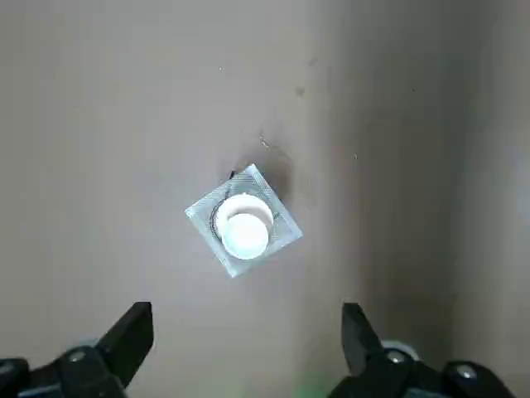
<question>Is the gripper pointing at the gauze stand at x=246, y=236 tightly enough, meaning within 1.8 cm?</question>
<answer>no</answer>
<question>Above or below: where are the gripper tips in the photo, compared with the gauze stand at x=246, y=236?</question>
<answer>In the photo, the gripper tips are below the gauze stand at x=246, y=236.</answer>
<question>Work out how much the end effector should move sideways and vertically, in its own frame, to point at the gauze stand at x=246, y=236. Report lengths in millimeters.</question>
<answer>Shift 25 mm to the left and 33 mm down.</answer>
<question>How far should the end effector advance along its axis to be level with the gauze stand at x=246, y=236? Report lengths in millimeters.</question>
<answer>The gauze stand at x=246, y=236 is 294 mm ahead.</answer>
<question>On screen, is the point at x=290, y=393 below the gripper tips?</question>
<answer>Yes.</answer>
